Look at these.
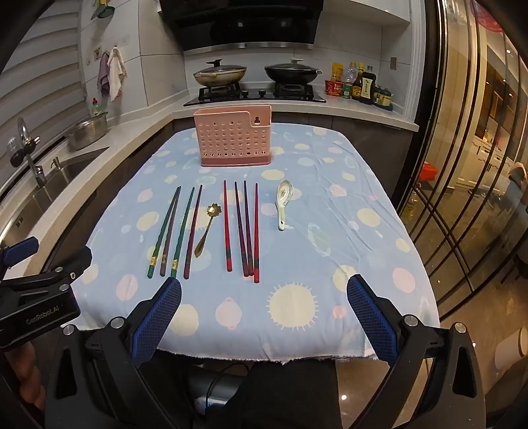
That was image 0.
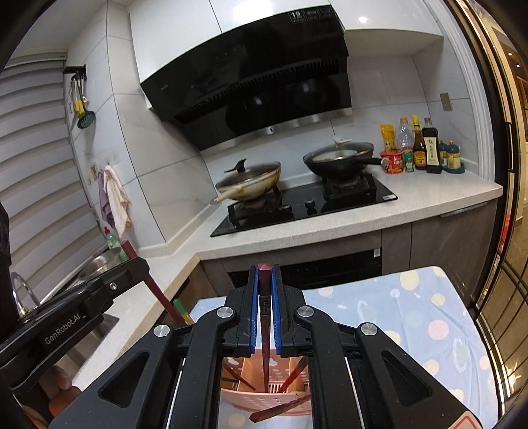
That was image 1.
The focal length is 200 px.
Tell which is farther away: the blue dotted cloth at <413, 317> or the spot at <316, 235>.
The spot at <316, 235>.
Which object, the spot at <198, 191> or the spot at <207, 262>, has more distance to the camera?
The spot at <198, 191>.
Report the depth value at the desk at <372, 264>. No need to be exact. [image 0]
About 29 centimeters.
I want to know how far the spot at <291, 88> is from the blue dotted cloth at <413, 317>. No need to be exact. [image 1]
About 98 centimeters.
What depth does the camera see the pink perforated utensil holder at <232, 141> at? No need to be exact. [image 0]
About 46 centimeters.
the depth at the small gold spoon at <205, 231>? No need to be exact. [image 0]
About 35 centimeters.
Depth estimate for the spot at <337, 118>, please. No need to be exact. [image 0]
About 86 centimeters.
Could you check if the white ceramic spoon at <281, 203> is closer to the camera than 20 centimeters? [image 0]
No.
